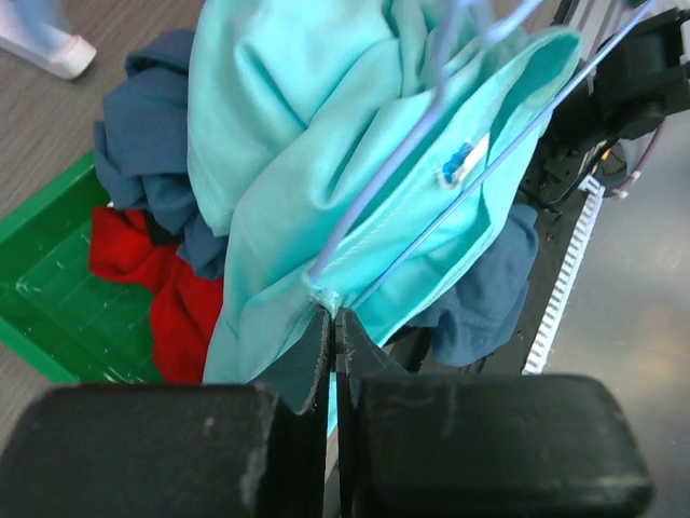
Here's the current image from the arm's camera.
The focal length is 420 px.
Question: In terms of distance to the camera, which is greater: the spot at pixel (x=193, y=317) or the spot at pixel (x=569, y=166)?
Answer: the spot at pixel (x=569, y=166)

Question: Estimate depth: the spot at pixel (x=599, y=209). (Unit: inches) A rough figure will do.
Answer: 19 inches

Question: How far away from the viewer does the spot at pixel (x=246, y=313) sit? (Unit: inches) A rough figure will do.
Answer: 7 inches

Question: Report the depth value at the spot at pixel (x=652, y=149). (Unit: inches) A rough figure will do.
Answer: 21 inches

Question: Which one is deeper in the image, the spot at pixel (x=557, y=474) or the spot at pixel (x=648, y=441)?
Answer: the spot at pixel (x=648, y=441)

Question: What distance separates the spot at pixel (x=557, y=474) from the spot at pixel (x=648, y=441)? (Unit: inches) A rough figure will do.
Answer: 22 inches

